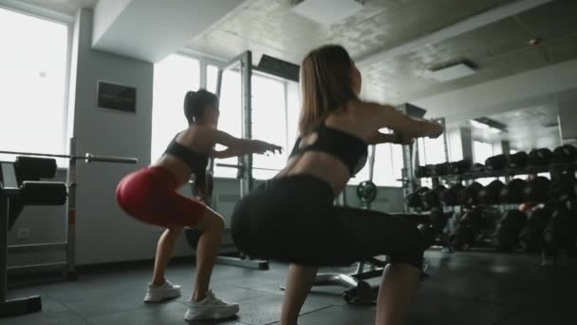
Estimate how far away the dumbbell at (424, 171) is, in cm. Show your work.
Edges: (414, 171), (432, 171)
Real span ≈ 22.3 cm
Span in the image = 432 - 414 = 18 px
Focal length ≈ 370 px
Depth = focal length × real span / span in the image = 370 × 22.3 / 18 = 458.4 cm
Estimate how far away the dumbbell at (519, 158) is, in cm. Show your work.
Edges: (508, 159), (528, 159)
Real span ≈ 20.2 cm
Span in the image = 528 - 508 = 20 px
Depth = focal length × real span / span in the image = 370 × 20.2 / 20 = 373.7 cm
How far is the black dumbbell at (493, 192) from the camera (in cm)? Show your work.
Edges: (495, 179), (495, 204)
Real span ≈ 25.3 cm
Span in the image = 204 - 179 = 25 px
Depth = focal length × real span / span in the image = 370 × 25.3 / 25 = 374.4 cm
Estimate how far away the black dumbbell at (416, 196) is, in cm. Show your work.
Edges: (406, 205), (429, 188)
Real span ≈ 33.4 cm
Span in the image = √((429 - 406)² + (205 - 188)²) = 29 px
Depth = focal length × real span / span in the image = 370 × 33.4 / 29 = 426.1 cm
